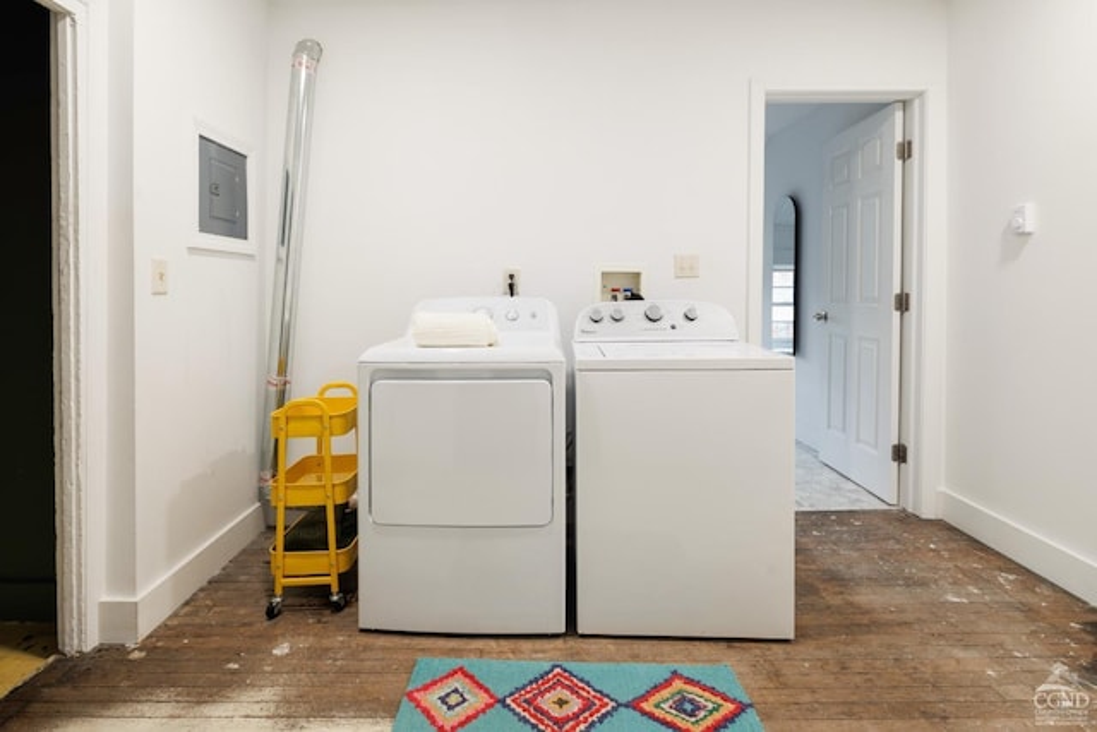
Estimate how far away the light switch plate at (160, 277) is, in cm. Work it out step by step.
Endpoints: (159, 259), (159, 295)
Physical size ≈ 11.3 cm
Apparent size = 295 - 259 = 36 px
Focal length ≈ 670 px
Distance from the camera = focal length × physical size / apparent size = 670 × 11.3 / 36 = 210.3 cm
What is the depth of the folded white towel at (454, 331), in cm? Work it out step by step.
Endpoints: (410, 329), (497, 329)
Physical size ≈ 26.7 cm
Apparent size = 497 - 410 = 87 px
Distance from the camera = focal length × physical size / apparent size = 670 × 26.7 / 87 = 205.6 cm
